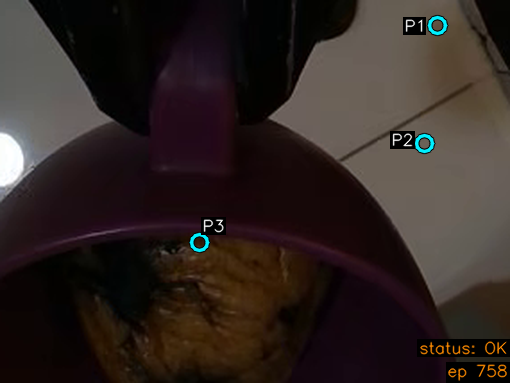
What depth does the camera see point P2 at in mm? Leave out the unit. 635
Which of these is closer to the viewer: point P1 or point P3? point P3
